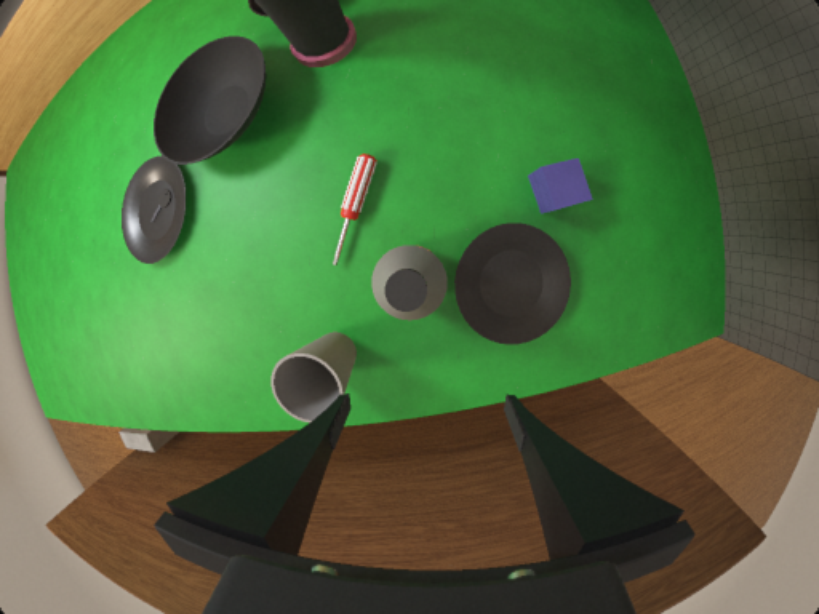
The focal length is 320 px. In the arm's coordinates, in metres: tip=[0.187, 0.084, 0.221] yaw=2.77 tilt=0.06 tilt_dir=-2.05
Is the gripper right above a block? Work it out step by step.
Block: pixel (559, 186)
Spot straight below the gripper: (427, 315)
Offset right in the image: about 0.142 m
Offset up in the image: about 0.128 m
Image right, in the arm's axes = (cos(yaw), sin(yaw)) = (cos(2.77), sin(2.77)) = (-0.932, 0.363)
Image up, in the arm's axes = (-sin(yaw), cos(yaw)) = (-0.363, -0.932)
Move = offset right * image right + offset up * image up = 0.142 * (-0.932, 0.363) + 0.128 * (-0.363, -0.932) = (-0.179, -0.068) m
New position = tip + move = (0.187, 0.084) + (-0.179, -0.068) = (0.008, 0.016) m
Length of the move = sqrt((-0.179)^2 + (-0.068)^2) = 0.191 m
Lined up (within 0.02 m)? 0.191 >= 0.02, so no
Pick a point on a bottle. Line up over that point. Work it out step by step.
Bottle: pixel (408, 282)
Spot straight below the gripper: (427, 315)
Offset right in the image: about -0.013 m
Offset up in the image: about 0.034 m
Image right, in the arm's axes = (cos(yaw), sin(yaw)) = (cos(2.77), sin(2.77)) = (-0.932, 0.363)
Image up, in the arm's axes = (-sin(yaw), cos(yaw)) = (-0.363, -0.932)
Move = offset right * image right + offset up * image up = -0.013 * (-0.932, 0.363) + 0.034 * (-0.363, -0.932) = (0.000, -0.036) m
New position = tip + move = (0.187, 0.084) + (0.000, -0.036) = (0.187, 0.048) m
Length of the move = sqrt(0.000^2 + (-0.036)^2) = 0.036 m
Lined up before the move (within 0.02 m)? 0.036 >= 0.02, so no
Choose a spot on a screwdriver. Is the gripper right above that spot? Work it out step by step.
Screwdriver: pixel (355, 195)
Spot straight below the gripper: (427, 315)
Offset right in the image: about -0.079 m
Offset up in the image: about 0.117 m
Image right, in the arm's axes = (cos(yaw), sin(yaw)) = (cos(2.77), sin(2.77)) = (-0.932, 0.363)
Image up, in the arm's axes = (-sin(yaw), cos(yaw)) = (-0.363, -0.932)
Move = offset right * image right + offset up * image up = -0.079 * (-0.932, 0.363) + 0.117 * (-0.363, -0.932) = (0.031, -0.138) m
New position = tip + move = (0.187, 0.084) + (0.031, -0.138) = (0.218, -0.054) m
Length of the move = sqrt(0.031^2 + (-0.138)^2) = 0.141 m
Lined up (within 0.02 m)? 0.141 >= 0.02, so no
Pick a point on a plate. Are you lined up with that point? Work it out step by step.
Plate: pixel (512, 283)
Spot straight below the gripper: (427, 315)
Offset right in the image: about 0.102 m
Offset up in the image: about 0.016 m
Image right, in the arm's axes = (cos(yaw), sin(yaw)) = (cos(2.77), sin(2.77)) = (-0.932, 0.363)
Image up, in the arm's axes = (-sin(yaw), cos(yaw)) = (-0.363, -0.932)
Move = offset right * image right + offset up * image up = 0.102 * (-0.932, 0.363) + 0.016 * (-0.363, -0.932) = (-0.101, 0.022) m
New position = tip + move = (0.187, 0.084) + (-0.101, 0.022) = (0.086, 0.106) m
Length of the move = sqrt((-0.101)^2 + 0.022^2) = 0.103 m
Lined up (within 0.02 m)? 0.103 >= 0.02, so no
